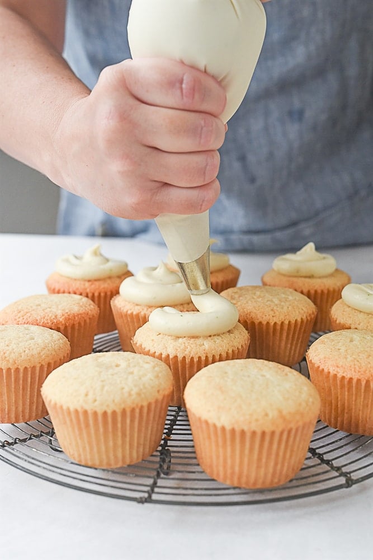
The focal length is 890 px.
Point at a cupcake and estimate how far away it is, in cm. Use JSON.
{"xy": [251, 421], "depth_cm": 44.9}
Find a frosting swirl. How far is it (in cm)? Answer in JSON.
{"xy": [199, 320], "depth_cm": 54.1}
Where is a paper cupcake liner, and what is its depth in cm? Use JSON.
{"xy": [250, 453], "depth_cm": 45.3}
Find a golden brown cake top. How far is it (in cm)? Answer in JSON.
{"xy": [252, 395], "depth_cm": 46.2}
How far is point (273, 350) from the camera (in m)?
0.599
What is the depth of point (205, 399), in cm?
46.5
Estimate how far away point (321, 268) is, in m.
0.680
